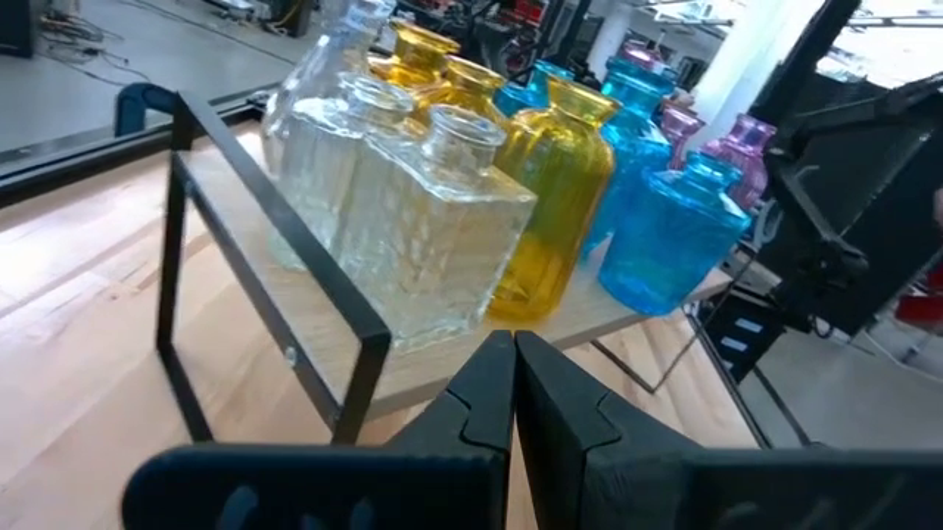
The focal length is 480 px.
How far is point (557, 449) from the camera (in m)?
0.070
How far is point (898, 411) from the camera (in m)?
3.031
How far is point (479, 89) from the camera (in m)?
0.239
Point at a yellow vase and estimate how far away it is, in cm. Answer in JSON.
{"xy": [554, 155], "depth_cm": 20.5}
